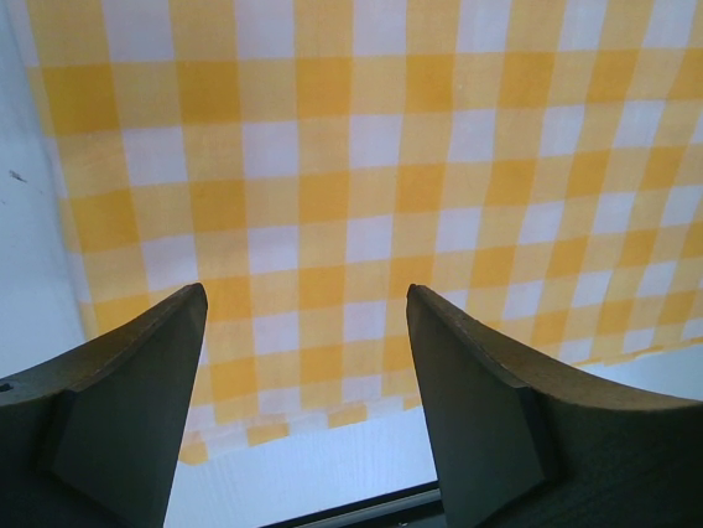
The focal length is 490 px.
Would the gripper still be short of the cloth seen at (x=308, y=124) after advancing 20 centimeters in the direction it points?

no

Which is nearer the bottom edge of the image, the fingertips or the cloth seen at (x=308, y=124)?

the fingertips

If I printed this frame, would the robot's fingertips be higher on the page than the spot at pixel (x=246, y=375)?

yes

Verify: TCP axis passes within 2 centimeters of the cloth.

yes

